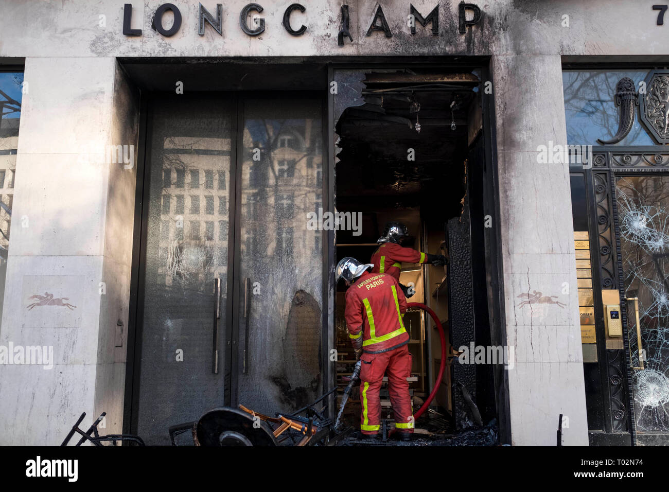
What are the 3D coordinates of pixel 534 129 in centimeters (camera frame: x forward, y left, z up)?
(595, -202, 117)

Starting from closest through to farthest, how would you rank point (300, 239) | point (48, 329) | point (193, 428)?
point (193, 428) < point (48, 329) < point (300, 239)

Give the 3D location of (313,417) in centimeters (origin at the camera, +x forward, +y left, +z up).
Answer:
(514, 18, -149)

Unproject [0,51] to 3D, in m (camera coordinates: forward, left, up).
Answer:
(6.07, 3.44, 2.00)

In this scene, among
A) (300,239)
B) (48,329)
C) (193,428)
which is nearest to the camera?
(193,428)

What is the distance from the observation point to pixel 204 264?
664cm

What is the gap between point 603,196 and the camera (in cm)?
607

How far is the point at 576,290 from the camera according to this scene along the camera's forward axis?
5.67m

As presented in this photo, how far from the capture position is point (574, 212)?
237 inches

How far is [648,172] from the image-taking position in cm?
611

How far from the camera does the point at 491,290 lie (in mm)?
5961

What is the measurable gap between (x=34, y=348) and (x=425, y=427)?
4338 millimetres

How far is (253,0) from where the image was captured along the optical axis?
616 cm

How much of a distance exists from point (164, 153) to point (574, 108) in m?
4.57

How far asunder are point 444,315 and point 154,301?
4.20 metres

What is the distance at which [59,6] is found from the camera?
6.14m

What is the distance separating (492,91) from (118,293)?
439cm

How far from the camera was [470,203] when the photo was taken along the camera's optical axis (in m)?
7.16

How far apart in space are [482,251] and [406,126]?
1.99 metres

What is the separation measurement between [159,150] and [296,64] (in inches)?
76.4

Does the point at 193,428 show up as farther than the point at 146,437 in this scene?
No

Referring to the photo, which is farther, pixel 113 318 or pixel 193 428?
pixel 113 318

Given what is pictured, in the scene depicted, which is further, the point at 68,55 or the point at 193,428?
the point at 68,55
